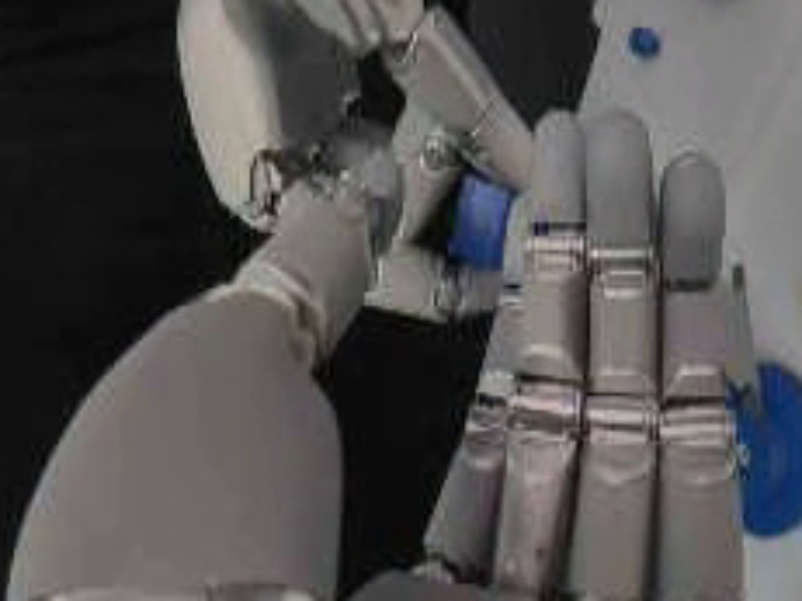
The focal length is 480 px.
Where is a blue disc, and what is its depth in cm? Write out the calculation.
Pixel: (782, 477)
Opposite edges: (782, 366), (782, 533)
Apparent size = 533 - 366 = 167 px
Real size ≈ 5.7 cm
Distance from the camera = focal length × real size / apparent size = 480 × 5.7 / 167 = 16.4 cm
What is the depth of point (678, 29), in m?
0.205
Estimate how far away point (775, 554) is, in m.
0.165
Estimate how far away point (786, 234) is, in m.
0.162
